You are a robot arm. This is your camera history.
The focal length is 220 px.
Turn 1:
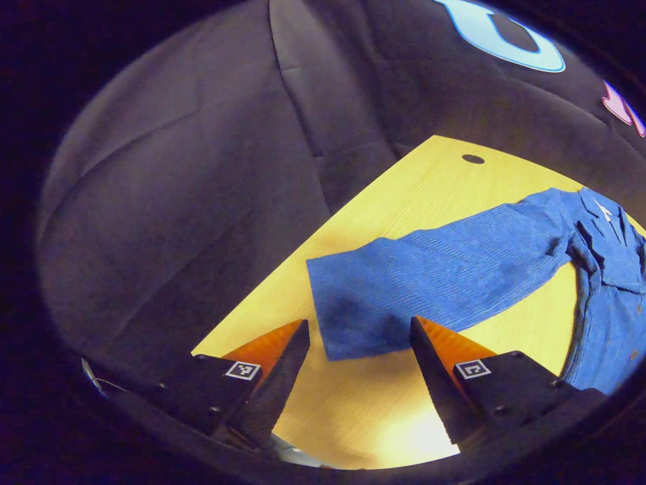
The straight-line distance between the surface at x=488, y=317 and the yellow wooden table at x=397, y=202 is 23.4 centimeters.
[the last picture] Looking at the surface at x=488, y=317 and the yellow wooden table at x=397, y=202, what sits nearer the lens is the surface at x=488, y=317.
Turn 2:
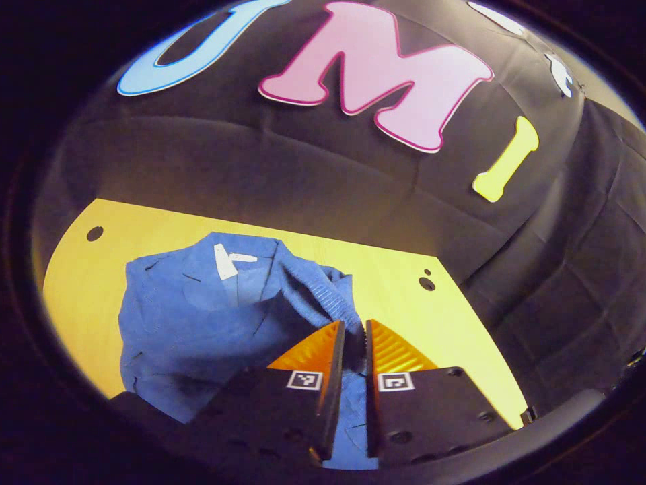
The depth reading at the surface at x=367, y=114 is 30.2 centimeters.
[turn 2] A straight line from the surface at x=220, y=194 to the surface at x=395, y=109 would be 39.6 centimeters long.
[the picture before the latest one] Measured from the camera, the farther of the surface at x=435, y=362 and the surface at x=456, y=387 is the surface at x=435, y=362.
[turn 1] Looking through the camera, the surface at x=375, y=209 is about 31.7 centimeters away.
